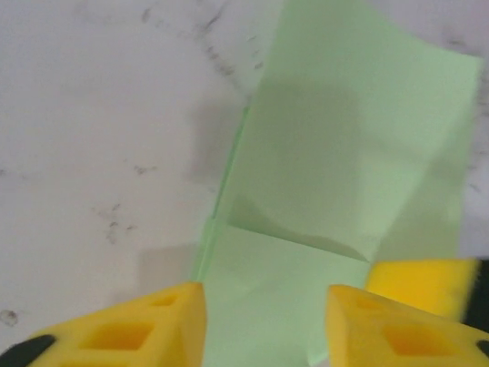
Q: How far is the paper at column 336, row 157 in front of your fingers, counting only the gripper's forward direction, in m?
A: 0.073 m from the fingertips.
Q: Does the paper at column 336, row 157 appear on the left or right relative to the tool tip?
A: Should be right.
